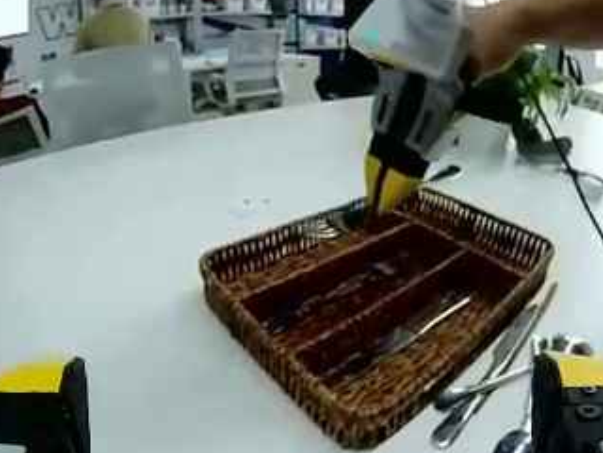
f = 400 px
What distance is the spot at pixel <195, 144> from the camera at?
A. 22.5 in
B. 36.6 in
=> B. 36.6 in
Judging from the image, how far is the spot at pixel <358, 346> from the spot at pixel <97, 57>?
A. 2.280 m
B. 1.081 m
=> B. 1.081 m
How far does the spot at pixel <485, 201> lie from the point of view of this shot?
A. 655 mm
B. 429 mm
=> A. 655 mm
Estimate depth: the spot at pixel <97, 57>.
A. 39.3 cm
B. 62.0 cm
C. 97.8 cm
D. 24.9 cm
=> C. 97.8 cm
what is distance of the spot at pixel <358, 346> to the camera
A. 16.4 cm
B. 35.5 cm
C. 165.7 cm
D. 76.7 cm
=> B. 35.5 cm
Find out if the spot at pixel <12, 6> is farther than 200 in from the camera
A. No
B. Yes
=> A. No
